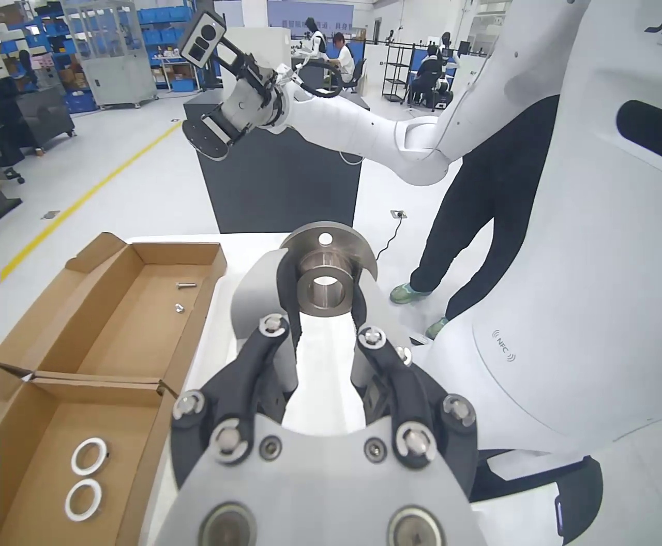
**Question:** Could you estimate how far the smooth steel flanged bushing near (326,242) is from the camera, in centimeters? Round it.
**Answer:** Approximately 13 cm.

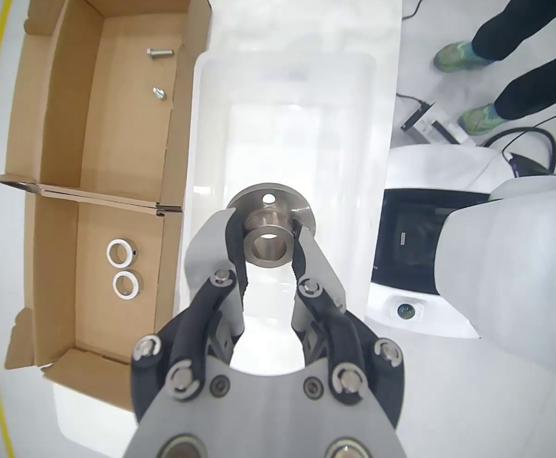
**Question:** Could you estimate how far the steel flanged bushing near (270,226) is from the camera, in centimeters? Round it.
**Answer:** Approximately 12 cm.

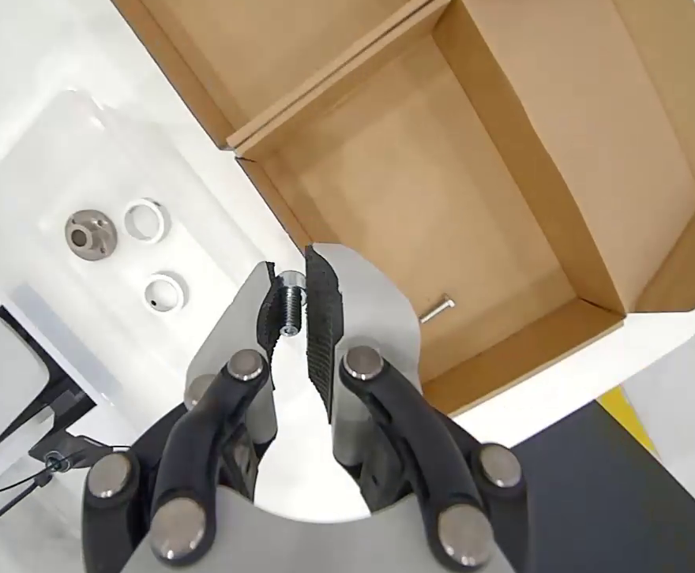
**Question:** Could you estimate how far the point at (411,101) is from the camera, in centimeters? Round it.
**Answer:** Approximately 36 cm.

